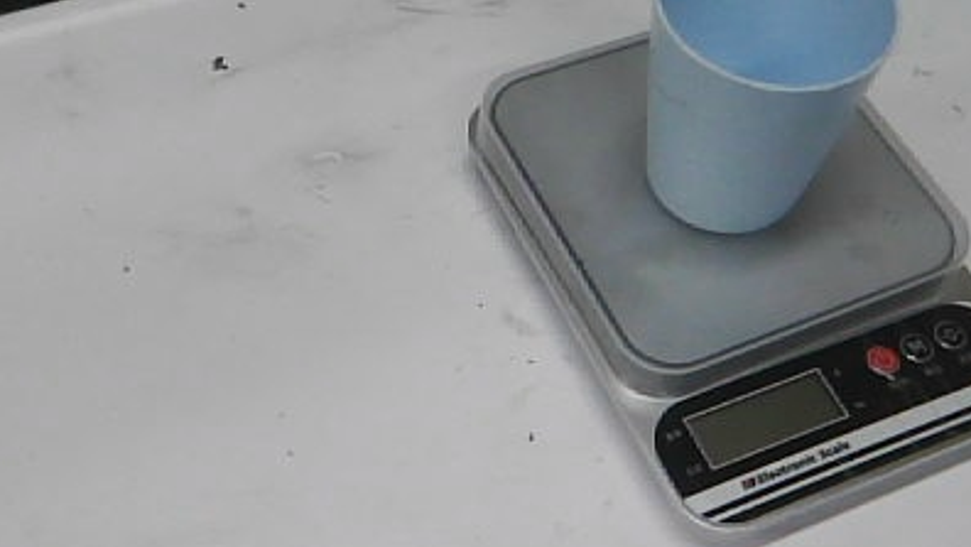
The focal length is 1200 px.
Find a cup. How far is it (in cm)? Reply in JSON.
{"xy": [771, 30], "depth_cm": 40.3}
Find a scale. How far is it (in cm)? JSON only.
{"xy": [805, 366], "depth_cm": 41.7}
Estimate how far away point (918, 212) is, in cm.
43.9
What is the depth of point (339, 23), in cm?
51.9
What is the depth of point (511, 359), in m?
0.436
